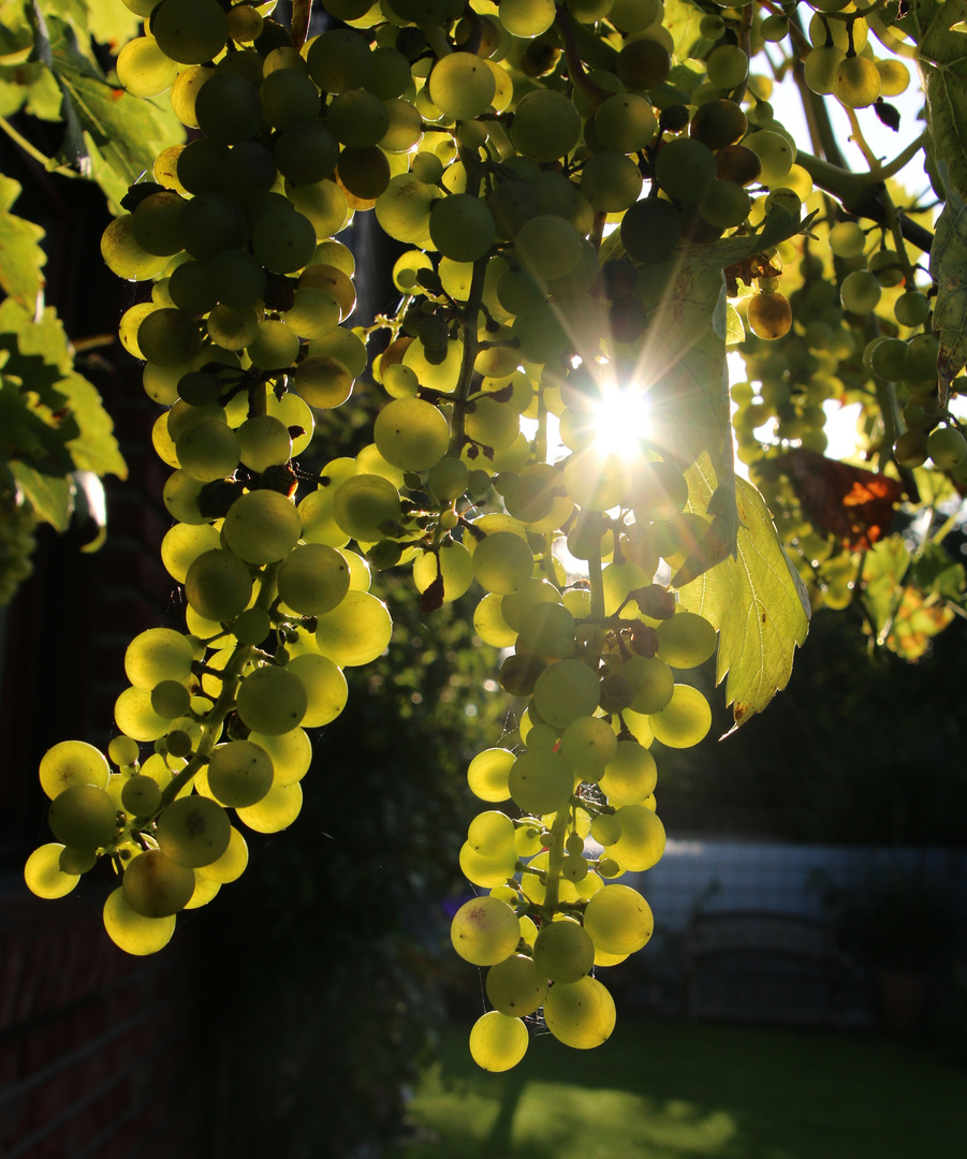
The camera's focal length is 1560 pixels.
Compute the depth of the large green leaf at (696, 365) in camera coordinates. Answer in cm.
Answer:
32.0 centimetres
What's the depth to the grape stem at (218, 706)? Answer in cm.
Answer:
32.8 centimetres
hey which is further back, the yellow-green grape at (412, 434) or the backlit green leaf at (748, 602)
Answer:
the backlit green leaf
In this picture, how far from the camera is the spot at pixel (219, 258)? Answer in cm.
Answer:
32.0 centimetres
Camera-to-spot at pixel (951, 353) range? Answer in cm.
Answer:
36.5 centimetres
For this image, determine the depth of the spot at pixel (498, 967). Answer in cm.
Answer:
32.6 centimetres
